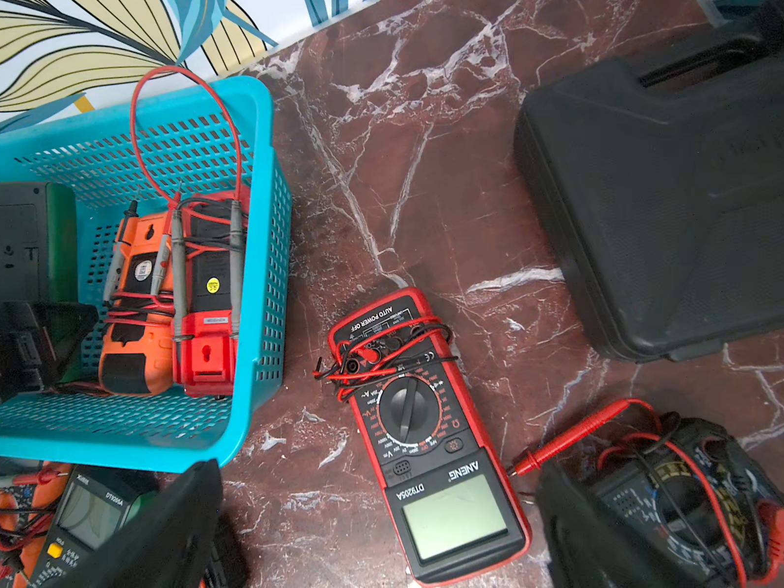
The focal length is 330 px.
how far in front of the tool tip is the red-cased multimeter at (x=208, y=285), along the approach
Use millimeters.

About 194 mm.

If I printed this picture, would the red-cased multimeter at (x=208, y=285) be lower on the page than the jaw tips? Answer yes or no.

No.

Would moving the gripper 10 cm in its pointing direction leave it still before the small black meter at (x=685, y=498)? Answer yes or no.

No.

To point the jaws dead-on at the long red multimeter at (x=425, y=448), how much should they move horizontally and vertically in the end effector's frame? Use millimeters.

36 mm to the right, 114 mm down.

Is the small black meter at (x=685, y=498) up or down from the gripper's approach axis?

Down.

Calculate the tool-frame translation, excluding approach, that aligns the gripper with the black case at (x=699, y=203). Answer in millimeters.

192 mm to the right, 44 mm up.

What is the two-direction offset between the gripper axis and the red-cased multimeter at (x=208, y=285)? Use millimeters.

144 mm to the left, 37 mm down.

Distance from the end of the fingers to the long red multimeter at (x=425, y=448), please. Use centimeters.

About 16 cm.

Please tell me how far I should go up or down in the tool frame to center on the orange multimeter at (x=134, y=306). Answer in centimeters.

6 cm down.

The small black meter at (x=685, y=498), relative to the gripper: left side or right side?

Right.

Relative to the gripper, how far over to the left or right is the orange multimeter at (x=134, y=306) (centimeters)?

22 cm to the left.

